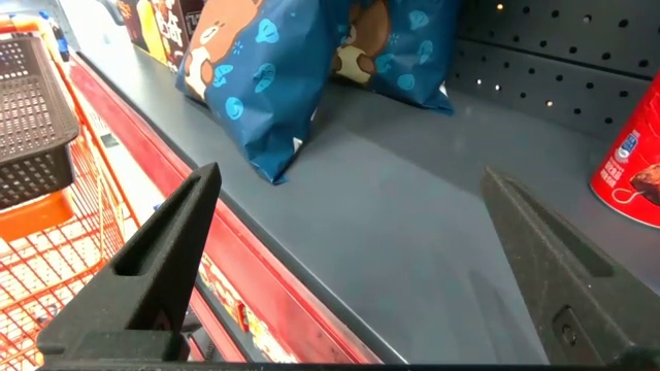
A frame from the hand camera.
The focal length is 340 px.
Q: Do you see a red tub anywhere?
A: yes
